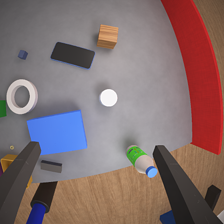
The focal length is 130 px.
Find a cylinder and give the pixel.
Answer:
[108,97]

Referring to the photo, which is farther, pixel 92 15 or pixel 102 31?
pixel 92 15

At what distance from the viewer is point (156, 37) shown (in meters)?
0.44

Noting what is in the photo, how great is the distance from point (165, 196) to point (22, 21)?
237.2cm

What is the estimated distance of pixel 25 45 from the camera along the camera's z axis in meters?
0.35

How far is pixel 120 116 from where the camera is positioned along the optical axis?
1.437 ft

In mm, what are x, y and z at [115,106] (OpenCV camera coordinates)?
(12, -20, 431)

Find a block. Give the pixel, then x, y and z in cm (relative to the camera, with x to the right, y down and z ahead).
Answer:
(107, 37), at (-1.0, -22.9, 34.9)

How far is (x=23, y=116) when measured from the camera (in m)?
0.37

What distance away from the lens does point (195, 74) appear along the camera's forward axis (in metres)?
0.43

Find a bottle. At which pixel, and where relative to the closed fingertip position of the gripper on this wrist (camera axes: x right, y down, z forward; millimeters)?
(141, 161), offset (94, 116, 267)

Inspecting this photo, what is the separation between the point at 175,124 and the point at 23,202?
1.98 metres

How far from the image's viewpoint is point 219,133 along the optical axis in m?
0.36

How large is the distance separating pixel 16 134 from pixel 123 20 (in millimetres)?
582

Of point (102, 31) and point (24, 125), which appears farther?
point (24, 125)

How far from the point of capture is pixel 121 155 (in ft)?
1.48

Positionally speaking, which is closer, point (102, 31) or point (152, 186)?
point (102, 31)

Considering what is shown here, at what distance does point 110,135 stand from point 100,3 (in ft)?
1.70

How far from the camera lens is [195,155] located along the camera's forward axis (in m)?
1.60

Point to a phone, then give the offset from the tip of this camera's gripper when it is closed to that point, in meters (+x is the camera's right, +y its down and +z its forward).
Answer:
(73,55), offset (-0.116, -0.210, 0.304)

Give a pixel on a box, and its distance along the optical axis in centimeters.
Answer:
[59, 132], 34.0 centimeters

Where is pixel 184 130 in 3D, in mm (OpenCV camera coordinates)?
(319, 82, 505)
